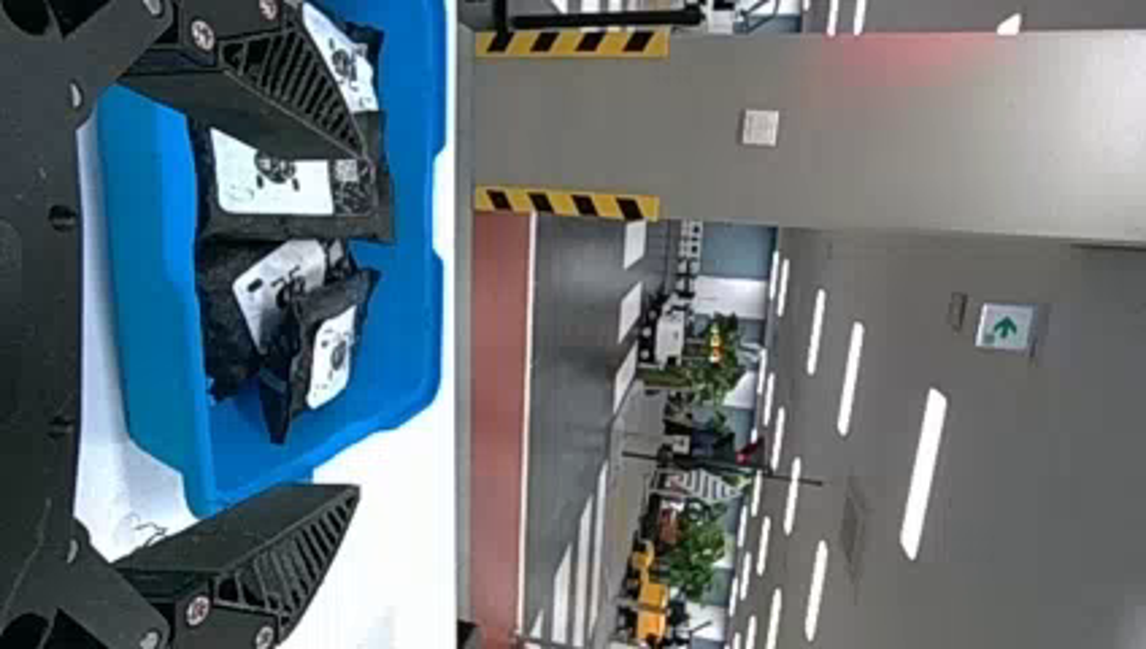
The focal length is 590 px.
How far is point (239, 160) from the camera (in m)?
0.298
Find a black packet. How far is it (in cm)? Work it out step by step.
Pixel: (304, 374)
Opposite edges: (282, 442), (335, 283)
Size in pixels = sqrt((335 - 282)^2 + (442 - 283)^2) = 168 px
True size: about 10.1 cm
Depth = focal length * true size / size in pixels = 590 * 10.1 / 168 = 35.5 cm
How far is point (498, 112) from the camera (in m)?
2.430
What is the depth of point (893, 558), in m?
4.675
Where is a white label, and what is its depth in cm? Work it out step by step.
Pixel: (336, 331)
Opposite edges: (325, 401), (338, 315)
Size in pixels = sqrt((338 - 325)^2 + (401 - 315)^2) = 87 px
True size: about 5.5 cm
Depth = focal length * true size / size in pixels = 590 * 5.5 / 87 = 37.3 cm
